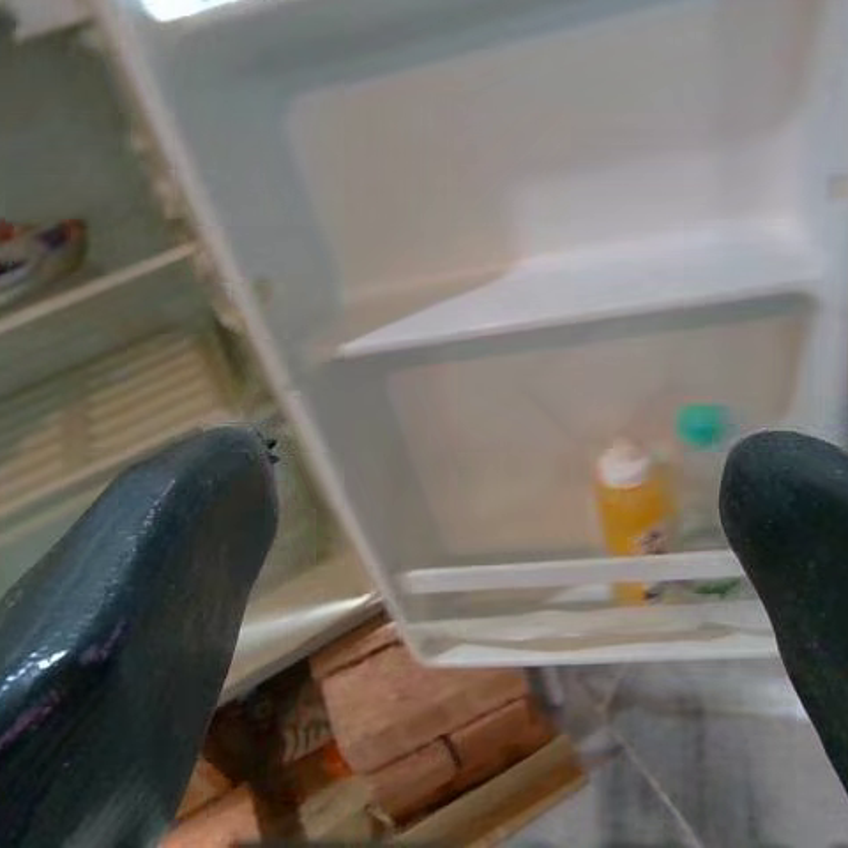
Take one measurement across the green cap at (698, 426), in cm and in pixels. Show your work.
Real size ≈ 3.4 cm
Edges: (677, 426), (726, 426)
Apparent size = 726 - 677 = 49 px
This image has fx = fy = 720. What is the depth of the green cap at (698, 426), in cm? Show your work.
Distance = focal length * real size / apparent size = 720 * 3.4 / 49 = 50.0 cm
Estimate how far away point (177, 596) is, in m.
0.069
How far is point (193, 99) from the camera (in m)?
0.390
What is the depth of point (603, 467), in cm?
54.8
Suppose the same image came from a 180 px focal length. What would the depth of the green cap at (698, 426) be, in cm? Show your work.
Distance = focal length * real size / apparent size = 180 * 3.4 / 49 = 12.5 cm
